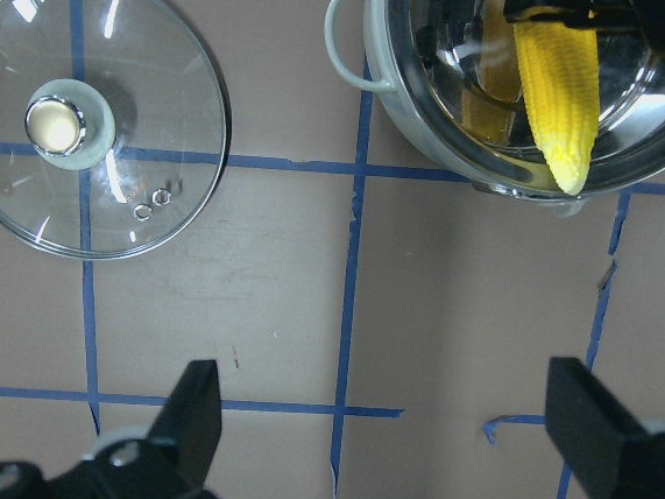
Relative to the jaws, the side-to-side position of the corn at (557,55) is 11.3 cm to the right.
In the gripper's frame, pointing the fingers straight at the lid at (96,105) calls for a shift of 20.7 cm to the left and 8.7 cm up.
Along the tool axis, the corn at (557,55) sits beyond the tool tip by 19.7 cm.
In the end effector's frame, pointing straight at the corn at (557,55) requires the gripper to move up.
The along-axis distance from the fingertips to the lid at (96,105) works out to 27.8 cm.
